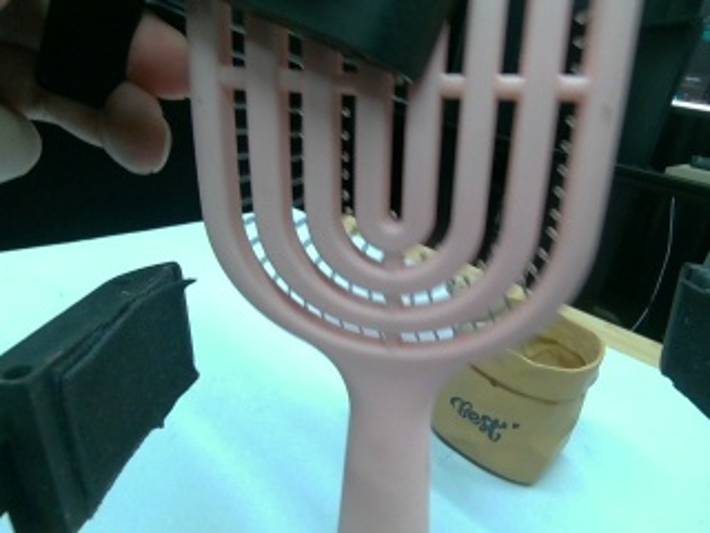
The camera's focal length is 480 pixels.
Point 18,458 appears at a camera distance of 0.070 m.
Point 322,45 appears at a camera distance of 0.066 m.
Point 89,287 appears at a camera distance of 0.394 m.
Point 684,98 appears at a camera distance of 1.306 m.
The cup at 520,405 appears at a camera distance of 0.234 m.
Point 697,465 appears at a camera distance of 0.280 m.
